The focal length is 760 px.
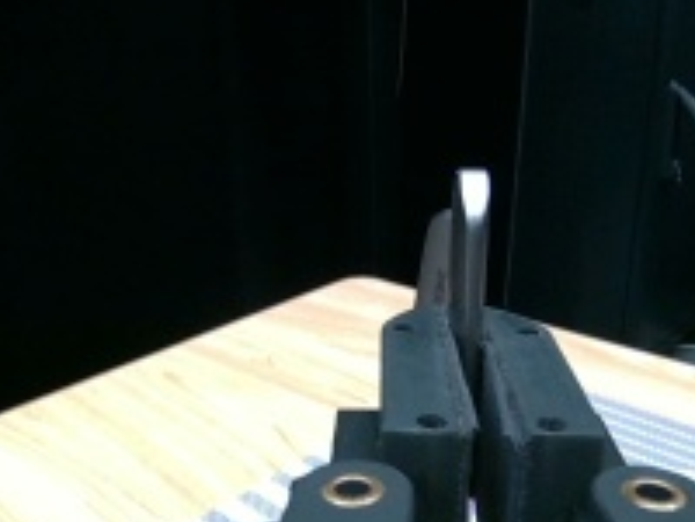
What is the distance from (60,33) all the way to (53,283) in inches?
15.30

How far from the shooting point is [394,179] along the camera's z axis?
1.584m

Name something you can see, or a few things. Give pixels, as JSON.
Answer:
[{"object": "thin handle", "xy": [467, 241]}]

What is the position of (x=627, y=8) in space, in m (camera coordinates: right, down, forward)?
(0.519, -0.465, 1.402)

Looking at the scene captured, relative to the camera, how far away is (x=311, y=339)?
0.584 m

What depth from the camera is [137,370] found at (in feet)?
1.802

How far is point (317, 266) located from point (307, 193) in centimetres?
16.2

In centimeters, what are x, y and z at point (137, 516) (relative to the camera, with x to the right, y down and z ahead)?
(-10.8, 13.2, 38.7)

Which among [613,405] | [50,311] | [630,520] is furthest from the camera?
[50,311]

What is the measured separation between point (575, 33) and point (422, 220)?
47.4 cm

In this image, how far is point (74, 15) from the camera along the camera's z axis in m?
1.208

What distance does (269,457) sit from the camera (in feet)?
1.409

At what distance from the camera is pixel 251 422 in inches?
18.53

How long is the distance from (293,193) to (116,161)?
15.07 inches

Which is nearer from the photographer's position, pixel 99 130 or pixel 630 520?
pixel 630 520

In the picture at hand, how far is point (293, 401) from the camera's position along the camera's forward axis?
49.3 cm

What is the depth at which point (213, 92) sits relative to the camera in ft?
4.616

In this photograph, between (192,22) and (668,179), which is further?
(668,179)
